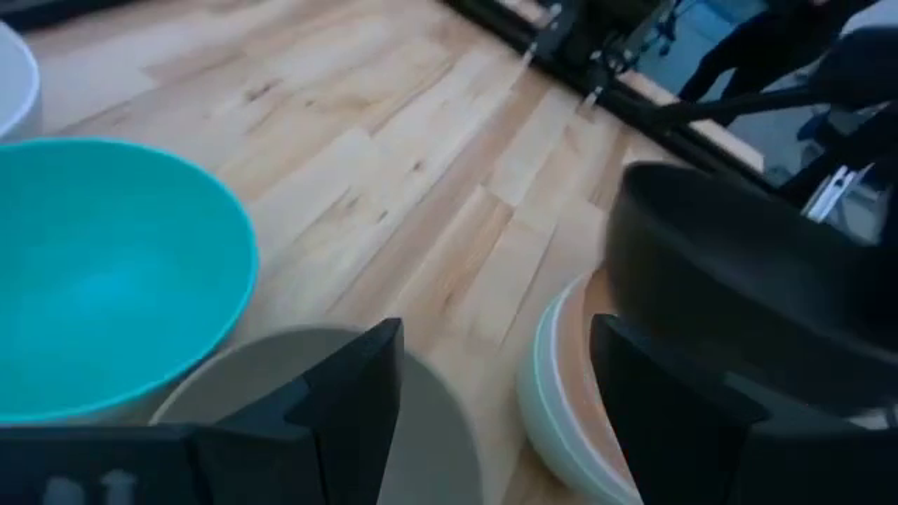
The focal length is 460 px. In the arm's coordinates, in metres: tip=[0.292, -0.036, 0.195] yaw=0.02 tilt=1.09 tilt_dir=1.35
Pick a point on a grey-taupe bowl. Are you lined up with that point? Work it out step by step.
Grey-taupe bowl: at (431, 443)
Spot straight below the gripper: (323, 499)
Offset right in the image ≈ 0.042 m
Offset up in the image ≈ 0.021 m
Image right, in the arm's axes = (cos(yaw), sin(yaw)) = (cos(0.02), sin(0.02)) = (1.000, 0.020)
Image up, in the arm's axes = (-sin(yaw), cos(yaw)) = (-0.020, 1.000)
Move = offset right × image right + offset up × image up = 0.042 × (1.000, 0.020) + 0.021 × (-0.020, 1.000) = (0.042, 0.022) m
Goal = tip + move = (0.292, -0.036) + (0.042, 0.022) = (0.334, -0.014) m
Distance to move = √(0.042² + 0.022²) = 0.047 m
Lined up (within 0.02 m)? 0.047 ≥ 0.02, so no
